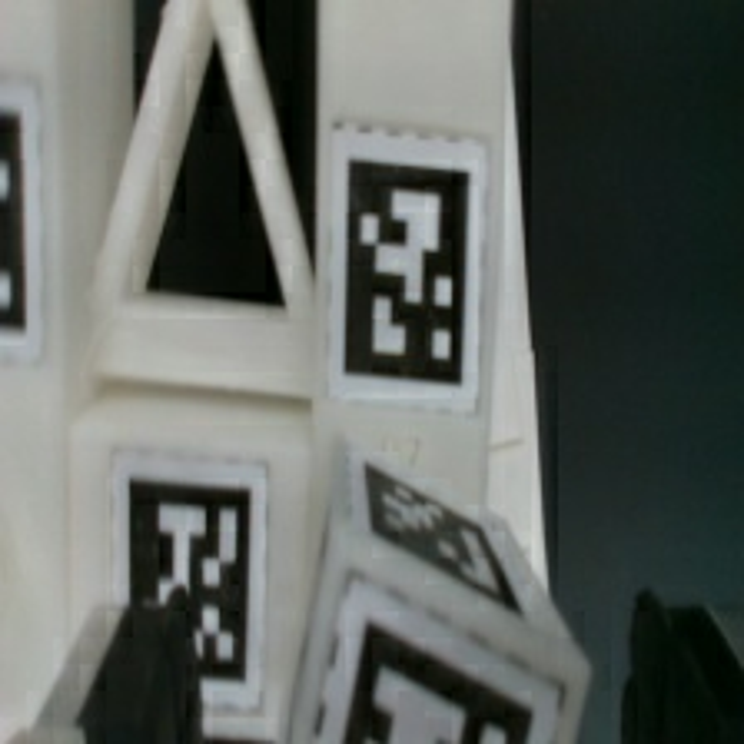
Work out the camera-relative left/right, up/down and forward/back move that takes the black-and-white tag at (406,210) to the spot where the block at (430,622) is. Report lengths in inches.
0.0 inches right / 1.2 inches down / 1.1 inches back

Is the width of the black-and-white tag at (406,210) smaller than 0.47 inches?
no

